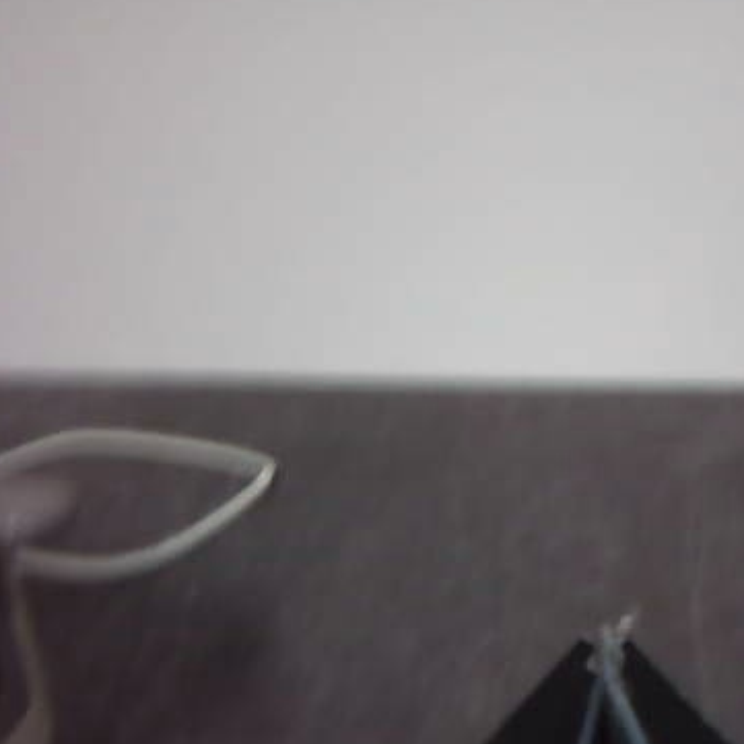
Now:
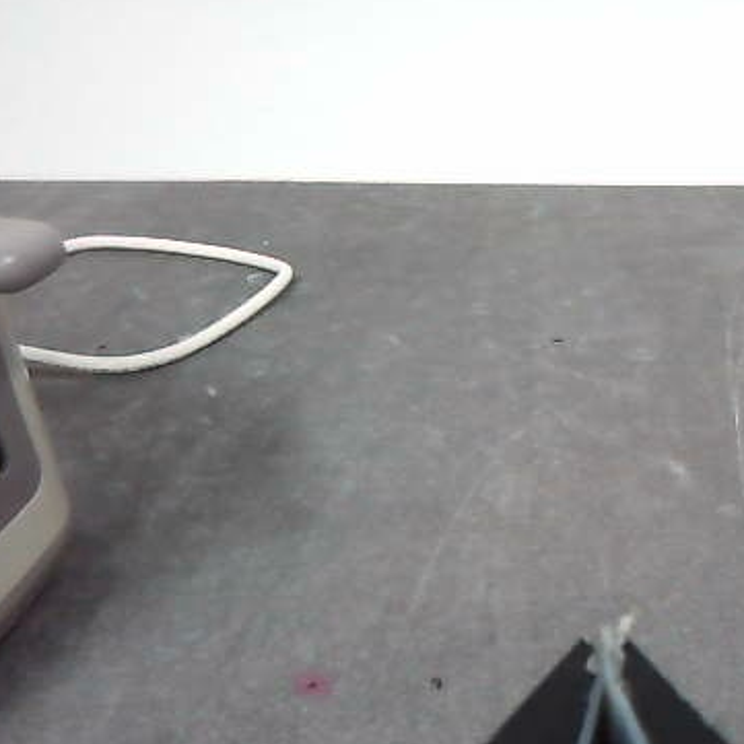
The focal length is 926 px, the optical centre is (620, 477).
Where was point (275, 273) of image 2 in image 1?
[258, 467]
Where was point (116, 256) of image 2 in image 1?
[100, 451]
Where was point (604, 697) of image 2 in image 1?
on the gripper
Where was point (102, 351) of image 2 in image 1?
[87, 551]
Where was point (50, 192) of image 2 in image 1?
[40, 384]
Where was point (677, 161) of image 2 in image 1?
[639, 362]
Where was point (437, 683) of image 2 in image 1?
out of view
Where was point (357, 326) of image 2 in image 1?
[336, 525]
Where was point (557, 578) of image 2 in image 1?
out of view
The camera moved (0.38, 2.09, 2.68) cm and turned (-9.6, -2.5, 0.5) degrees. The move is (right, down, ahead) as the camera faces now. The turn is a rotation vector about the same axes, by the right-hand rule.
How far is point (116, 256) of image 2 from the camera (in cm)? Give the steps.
Match in image 1: (100, 451)
Lens distortion: small
With the camera's turn undone = (100, 451) rotated by (9.6, 2.5, -0.5) degrees = (142, 300)
Disparity in y = 300 - 256 = 44 px
Pixels from centre = 300 - 477 = -177 px
Depth = (focal length × move down - pixels from centre × move ahead) / disparity = (926 × 2.09 - (-177) × 2.68) / 44 = (1935.34 - (-474.36)) / 44 = 2409.7 / 44 = 54.8 cm
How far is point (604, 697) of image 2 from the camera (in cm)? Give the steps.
Match in image 1: it moves with the camera, so can't triangulate
Estimated depth ≈ 11.0 cm
